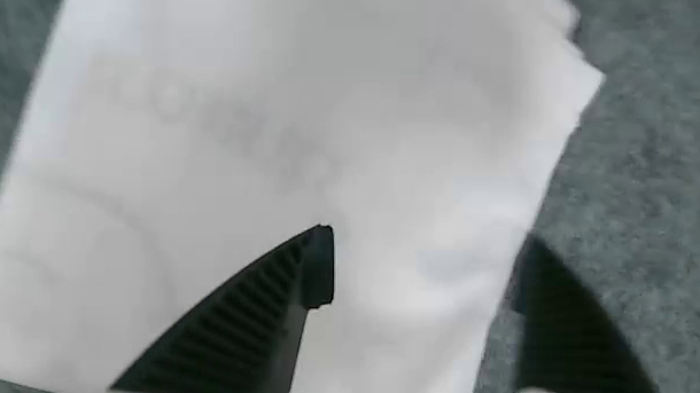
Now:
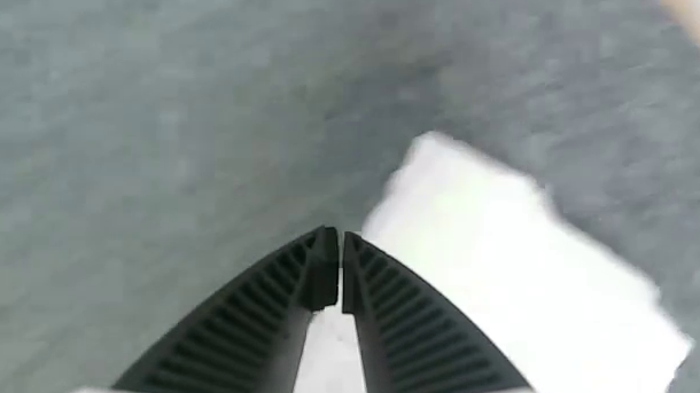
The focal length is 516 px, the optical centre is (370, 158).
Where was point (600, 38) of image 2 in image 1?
out of view
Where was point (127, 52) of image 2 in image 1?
out of view
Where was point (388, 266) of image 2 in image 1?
on the gripper
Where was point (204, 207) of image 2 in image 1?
out of view
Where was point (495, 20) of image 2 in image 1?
out of view
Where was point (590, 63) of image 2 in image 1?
out of view
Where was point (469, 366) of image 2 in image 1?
on the gripper
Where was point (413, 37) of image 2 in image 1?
out of view
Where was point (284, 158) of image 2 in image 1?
out of view
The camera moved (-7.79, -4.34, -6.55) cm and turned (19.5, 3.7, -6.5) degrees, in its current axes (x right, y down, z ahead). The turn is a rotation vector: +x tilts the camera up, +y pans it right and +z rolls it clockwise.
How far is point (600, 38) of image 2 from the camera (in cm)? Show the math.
Match in image 1: out of view, so can't triangulate
Estimated depth ≈ 25.1 cm
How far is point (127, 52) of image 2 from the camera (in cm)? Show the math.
Match in image 1: out of view, so can't triangulate
Estimated depth ≈ 21.0 cm
